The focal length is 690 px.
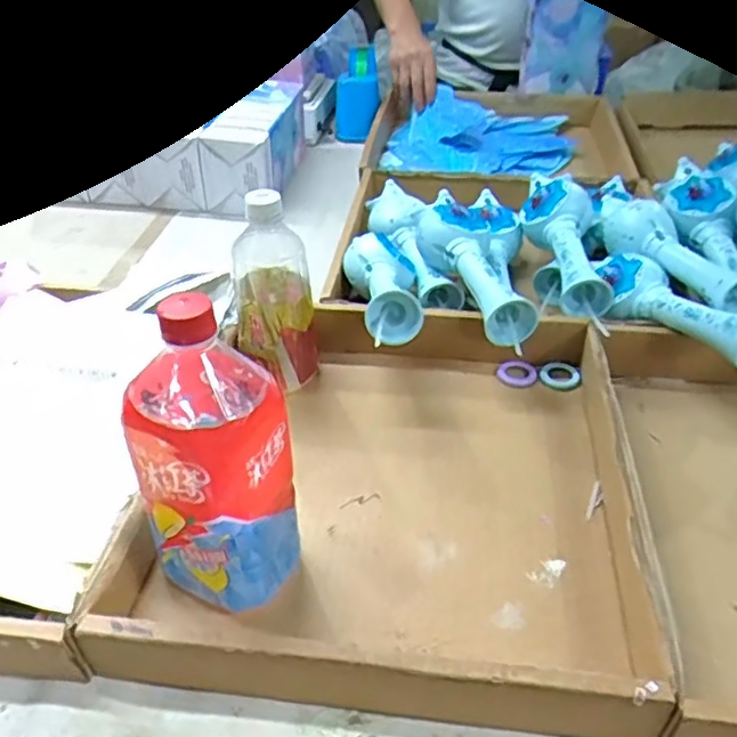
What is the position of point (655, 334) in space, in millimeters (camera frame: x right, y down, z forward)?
(267, -31, 640)

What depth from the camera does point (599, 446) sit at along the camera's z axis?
1.896 feet

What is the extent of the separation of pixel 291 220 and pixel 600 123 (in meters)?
0.525

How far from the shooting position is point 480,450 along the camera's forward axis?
59.2 centimetres

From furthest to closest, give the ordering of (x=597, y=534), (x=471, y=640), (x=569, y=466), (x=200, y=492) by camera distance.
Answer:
1. (x=569, y=466)
2. (x=597, y=534)
3. (x=471, y=640)
4. (x=200, y=492)

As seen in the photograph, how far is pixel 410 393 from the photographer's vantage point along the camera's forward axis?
65.5 centimetres

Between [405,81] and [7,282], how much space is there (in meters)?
0.702

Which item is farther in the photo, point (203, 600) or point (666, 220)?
point (666, 220)

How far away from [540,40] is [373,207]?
0.482 m

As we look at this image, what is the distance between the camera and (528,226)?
0.773m

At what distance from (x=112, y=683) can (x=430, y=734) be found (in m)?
0.200

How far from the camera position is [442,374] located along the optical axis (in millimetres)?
667

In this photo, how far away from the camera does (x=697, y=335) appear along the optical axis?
59.4 cm

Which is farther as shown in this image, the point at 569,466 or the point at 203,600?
the point at 569,466

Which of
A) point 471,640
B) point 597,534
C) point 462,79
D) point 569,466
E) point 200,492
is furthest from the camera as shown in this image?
point 462,79

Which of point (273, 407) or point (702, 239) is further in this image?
point (702, 239)

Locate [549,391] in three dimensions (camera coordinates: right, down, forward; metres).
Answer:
(0.171, 0.022, 0.649)

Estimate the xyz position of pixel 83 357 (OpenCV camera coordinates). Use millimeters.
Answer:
(-252, -10, 609)

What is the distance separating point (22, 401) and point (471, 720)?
42.6 cm

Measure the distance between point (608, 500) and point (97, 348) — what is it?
0.454 metres

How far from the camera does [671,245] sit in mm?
694

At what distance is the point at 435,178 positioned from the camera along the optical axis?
0.937 m

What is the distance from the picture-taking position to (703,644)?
0.474 metres
